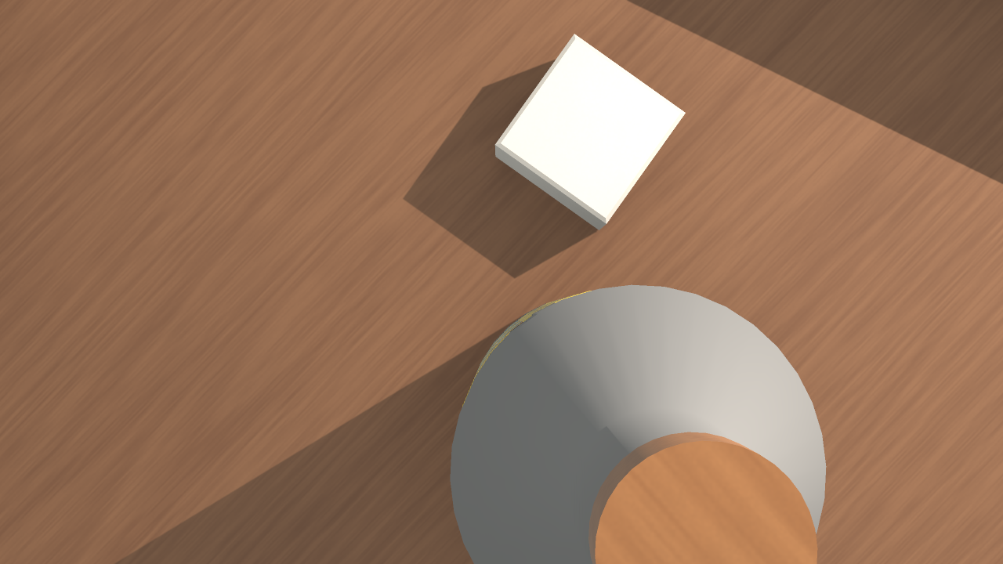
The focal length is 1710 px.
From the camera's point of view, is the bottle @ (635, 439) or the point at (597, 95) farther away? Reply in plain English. The point at (597, 95) is more distant.
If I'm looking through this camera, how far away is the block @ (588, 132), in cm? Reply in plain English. I'd say 49.3 centimeters.
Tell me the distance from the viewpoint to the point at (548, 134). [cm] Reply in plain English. It's roughly 49.3 centimeters from the lens.
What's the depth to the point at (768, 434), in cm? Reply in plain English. Roughly 31.2 centimeters.
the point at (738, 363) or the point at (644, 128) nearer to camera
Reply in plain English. The point at (738, 363) sits closer.
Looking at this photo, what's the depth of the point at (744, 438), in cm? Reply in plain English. The depth is 30.0 centimeters.
